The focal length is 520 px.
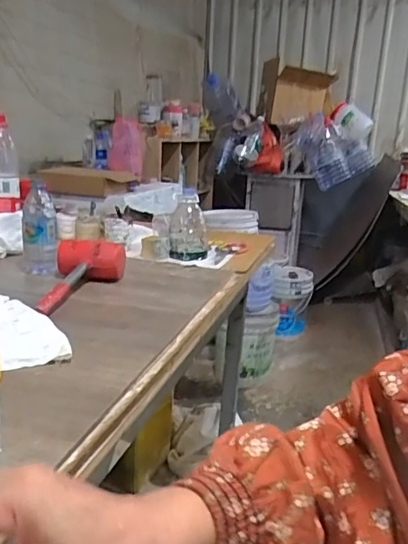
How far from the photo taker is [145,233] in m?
1.442

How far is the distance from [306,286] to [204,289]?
1951 mm

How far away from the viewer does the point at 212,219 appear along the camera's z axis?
8.512 feet

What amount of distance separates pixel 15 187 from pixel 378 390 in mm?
1165

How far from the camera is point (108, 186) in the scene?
206.2 centimetres

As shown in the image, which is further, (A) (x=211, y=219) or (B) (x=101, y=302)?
(A) (x=211, y=219)

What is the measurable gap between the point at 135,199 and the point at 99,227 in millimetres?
825

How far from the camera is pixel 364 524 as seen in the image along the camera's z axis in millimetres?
293

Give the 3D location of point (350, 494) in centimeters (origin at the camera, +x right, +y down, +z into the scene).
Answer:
(8.6, 13.0, 29.9)

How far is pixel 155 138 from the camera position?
270.1 centimetres

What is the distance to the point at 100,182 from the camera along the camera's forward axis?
79.22 inches

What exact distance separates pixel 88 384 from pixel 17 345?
5.12 inches

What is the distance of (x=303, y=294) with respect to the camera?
9.439ft

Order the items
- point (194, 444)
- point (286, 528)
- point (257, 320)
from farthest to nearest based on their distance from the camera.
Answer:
point (257, 320) → point (194, 444) → point (286, 528)

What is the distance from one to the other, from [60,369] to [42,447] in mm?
162

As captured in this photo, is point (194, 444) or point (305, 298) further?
point (305, 298)

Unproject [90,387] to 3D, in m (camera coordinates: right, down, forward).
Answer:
(-0.135, 0.138, 0.608)

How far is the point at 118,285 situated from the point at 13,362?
0.400 metres

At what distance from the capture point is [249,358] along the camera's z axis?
2.284 meters

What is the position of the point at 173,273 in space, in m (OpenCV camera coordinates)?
(-0.067, 0.005, 1.138)

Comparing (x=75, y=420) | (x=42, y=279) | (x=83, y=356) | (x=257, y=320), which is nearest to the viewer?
(x=75, y=420)

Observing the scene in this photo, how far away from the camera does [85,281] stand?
1022 mm

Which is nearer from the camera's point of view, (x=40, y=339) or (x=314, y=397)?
(x=40, y=339)
